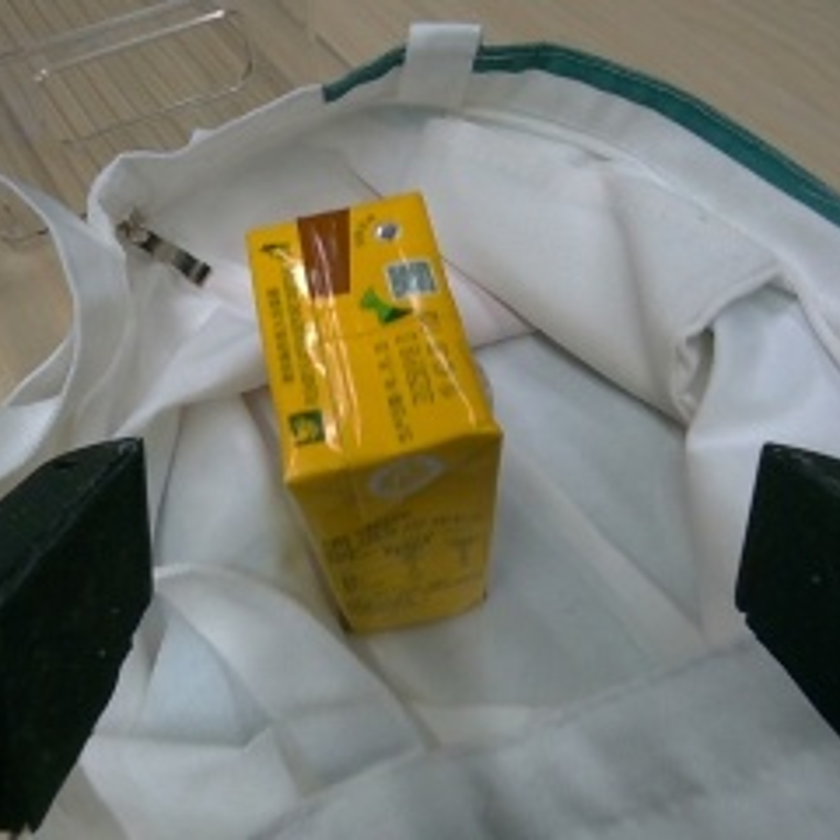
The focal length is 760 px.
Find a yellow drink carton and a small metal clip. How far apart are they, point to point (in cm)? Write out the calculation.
Yellow drink carton: pixel (390, 428), depth ≈ 14.0 cm
Small metal clip: pixel (152, 250), depth ≈ 27.3 cm
Gap in the image plane ≈ 10.3 cm
Depth gap = 27.3 - 14.0 = 13.3 cm
Total distance = √(gap in the image plane² + depth gap²) = √(10.3² + 13.3²) = 16.8 cm
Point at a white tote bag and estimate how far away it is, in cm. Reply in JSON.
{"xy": [701, 316], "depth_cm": 21.5}
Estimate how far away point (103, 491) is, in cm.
8.3
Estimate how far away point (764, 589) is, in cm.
9.3
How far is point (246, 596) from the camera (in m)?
0.19
